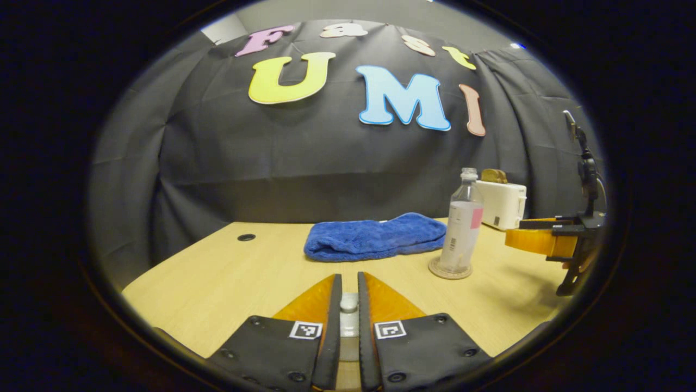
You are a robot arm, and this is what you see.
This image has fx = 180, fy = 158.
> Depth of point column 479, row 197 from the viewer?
about 224 mm
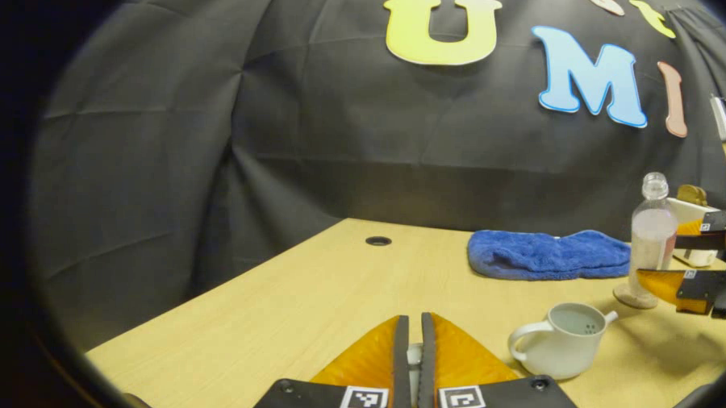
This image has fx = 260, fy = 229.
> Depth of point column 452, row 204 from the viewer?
about 623 mm
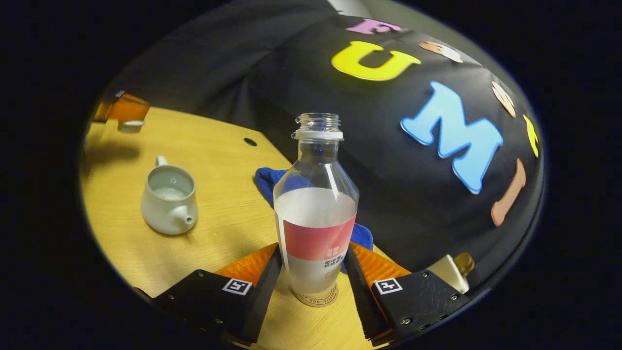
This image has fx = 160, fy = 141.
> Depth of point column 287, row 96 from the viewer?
about 621 mm
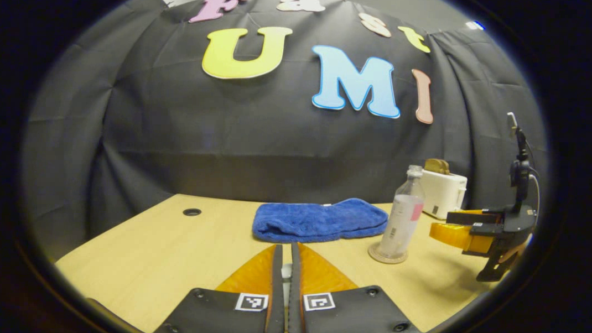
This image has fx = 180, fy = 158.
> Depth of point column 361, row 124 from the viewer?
about 606 mm
